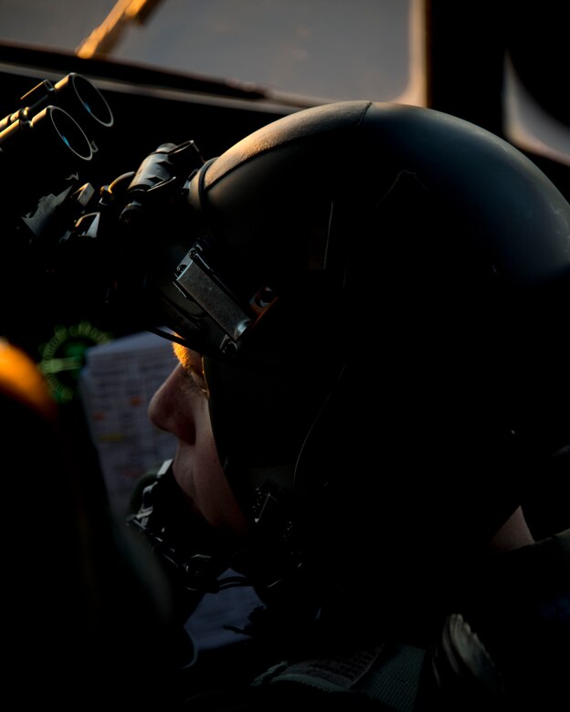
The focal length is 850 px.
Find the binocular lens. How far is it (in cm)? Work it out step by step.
Location: (61, 132)
Endpoints: (36, 115), (91, 154)
Size in the image = √((91 − 36)² + (154 − 115)²) = 67 px
Real size ≈ 4.6 cm
Distance from the camera = focal length × real size ÷ size in the image = 850 × 4.6 ÷ 67 = 58.4 cm
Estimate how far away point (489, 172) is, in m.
0.566
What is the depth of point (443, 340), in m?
0.544
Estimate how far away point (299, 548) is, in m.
0.602
